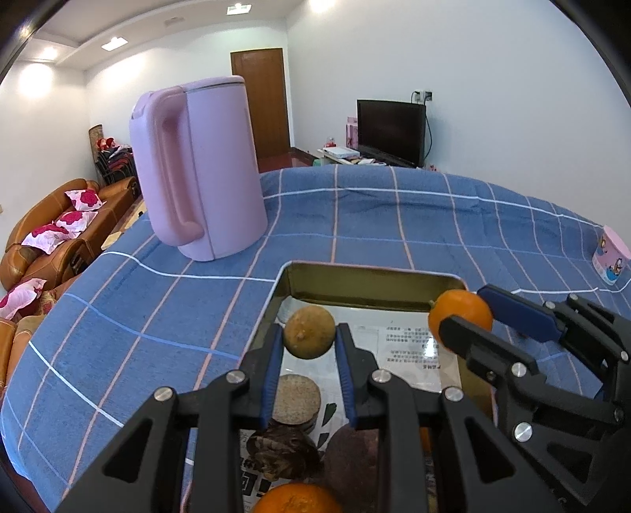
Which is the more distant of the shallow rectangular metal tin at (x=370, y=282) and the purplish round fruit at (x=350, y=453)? I'd go with the shallow rectangular metal tin.
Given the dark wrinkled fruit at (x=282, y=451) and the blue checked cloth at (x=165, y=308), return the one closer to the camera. The dark wrinkled fruit is nearer.
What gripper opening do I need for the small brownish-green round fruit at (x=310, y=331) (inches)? 1.0 in wide.
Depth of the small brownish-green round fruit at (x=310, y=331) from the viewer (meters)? 0.108 m or so.
